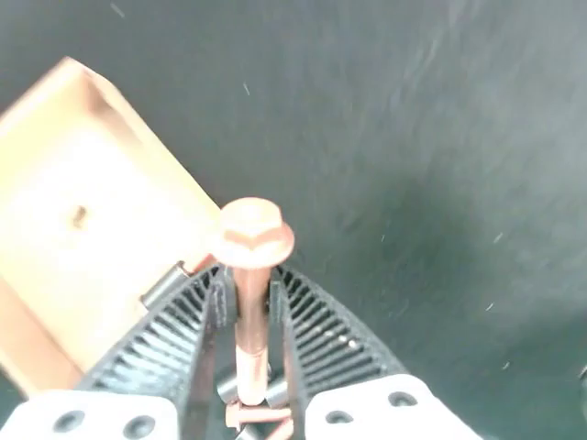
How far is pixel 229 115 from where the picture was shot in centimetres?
29.2

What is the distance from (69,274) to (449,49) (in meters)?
0.32

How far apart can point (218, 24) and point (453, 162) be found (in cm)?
18.9

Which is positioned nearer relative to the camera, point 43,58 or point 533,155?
point 533,155

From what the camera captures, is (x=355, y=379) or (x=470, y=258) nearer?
(x=355, y=379)

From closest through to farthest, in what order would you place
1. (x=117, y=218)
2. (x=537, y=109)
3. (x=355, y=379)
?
(x=355, y=379)
(x=537, y=109)
(x=117, y=218)

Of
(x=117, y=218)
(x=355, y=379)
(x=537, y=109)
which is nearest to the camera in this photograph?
(x=355, y=379)

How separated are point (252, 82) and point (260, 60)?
0.02m

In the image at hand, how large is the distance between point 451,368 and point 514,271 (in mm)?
75

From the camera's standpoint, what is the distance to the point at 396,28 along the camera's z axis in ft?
0.91

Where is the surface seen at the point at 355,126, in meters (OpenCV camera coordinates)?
(0.042, -0.064, 0.280)

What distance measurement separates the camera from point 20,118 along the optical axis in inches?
11.73

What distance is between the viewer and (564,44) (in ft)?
0.86

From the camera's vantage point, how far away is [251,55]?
291 millimetres

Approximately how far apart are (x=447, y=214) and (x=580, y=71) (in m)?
0.12

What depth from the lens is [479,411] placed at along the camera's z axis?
0.899 feet

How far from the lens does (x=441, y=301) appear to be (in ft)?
0.89

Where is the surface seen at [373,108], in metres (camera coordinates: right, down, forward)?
(0.054, -0.076, 0.278)

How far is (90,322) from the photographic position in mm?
312

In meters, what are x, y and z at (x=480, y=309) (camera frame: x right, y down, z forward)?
(0.122, 0.057, 0.271)

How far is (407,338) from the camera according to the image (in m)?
0.28

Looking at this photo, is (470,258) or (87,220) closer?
(470,258)

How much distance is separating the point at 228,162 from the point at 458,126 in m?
0.16
